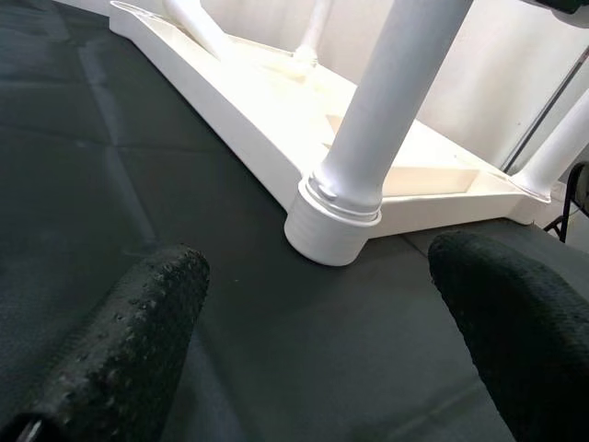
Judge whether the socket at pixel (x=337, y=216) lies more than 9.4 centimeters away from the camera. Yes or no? yes
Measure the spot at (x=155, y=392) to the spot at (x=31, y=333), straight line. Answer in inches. approx. 3.9 inches
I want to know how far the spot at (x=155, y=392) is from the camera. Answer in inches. approx. 2.6 inches
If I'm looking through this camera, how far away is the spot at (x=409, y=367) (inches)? approx. 7.6 inches
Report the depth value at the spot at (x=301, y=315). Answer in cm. approx. 19.5 centimeters
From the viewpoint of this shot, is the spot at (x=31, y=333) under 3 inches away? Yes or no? no
